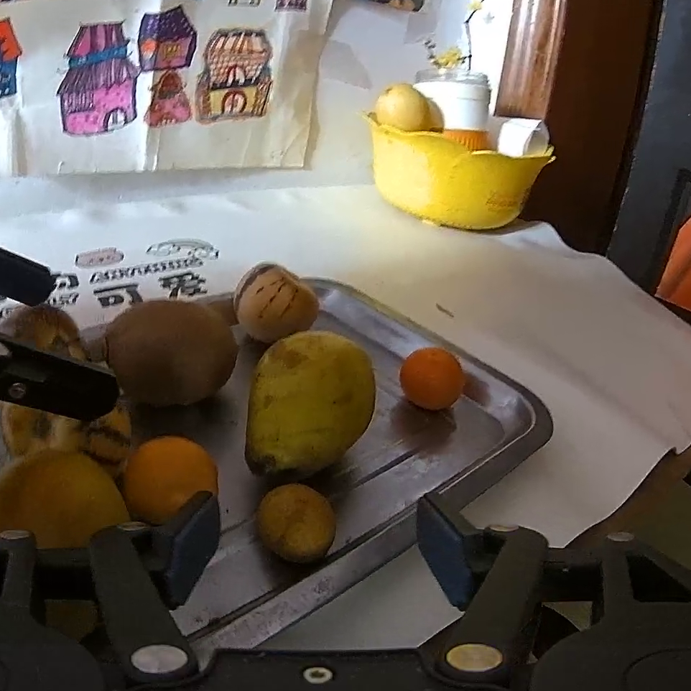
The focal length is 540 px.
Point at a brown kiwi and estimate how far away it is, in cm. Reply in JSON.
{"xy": [169, 351], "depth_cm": 22.6}
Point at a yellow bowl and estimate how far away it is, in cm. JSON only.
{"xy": [425, 173], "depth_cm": 47.4}
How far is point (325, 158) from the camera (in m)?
0.583
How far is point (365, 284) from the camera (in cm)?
38.9
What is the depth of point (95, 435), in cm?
16.9
